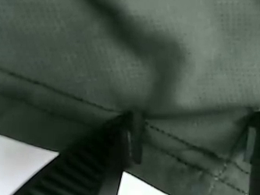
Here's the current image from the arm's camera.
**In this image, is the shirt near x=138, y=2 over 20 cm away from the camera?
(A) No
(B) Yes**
(A) No

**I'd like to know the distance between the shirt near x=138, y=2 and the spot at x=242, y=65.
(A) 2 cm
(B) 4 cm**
(B) 4 cm

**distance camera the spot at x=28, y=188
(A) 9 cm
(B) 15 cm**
(A) 9 cm

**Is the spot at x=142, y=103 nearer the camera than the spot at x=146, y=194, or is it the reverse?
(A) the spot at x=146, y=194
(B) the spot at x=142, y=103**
(B) the spot at x=142, y=103

